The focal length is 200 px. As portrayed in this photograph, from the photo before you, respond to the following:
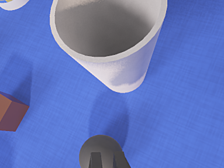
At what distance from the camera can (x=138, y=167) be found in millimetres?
185

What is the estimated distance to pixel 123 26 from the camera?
173mm

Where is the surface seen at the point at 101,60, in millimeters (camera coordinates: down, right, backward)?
(-12, -6, -102)

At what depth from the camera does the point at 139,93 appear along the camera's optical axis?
0.204 m

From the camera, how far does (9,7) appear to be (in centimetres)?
25.7

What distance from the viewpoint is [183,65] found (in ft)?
0.673

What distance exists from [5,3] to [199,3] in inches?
9.08

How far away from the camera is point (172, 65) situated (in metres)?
0.207

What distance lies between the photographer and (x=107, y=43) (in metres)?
0.190

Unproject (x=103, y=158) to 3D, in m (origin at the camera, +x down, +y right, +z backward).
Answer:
(0.059, -0.007, -0.154)

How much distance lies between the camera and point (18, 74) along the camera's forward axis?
0.233 m

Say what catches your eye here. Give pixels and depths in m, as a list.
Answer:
- ball (105, 150): 0.157 m
- cup (111, 19): 0.164 m
- cube (1, 110): 0.186 m
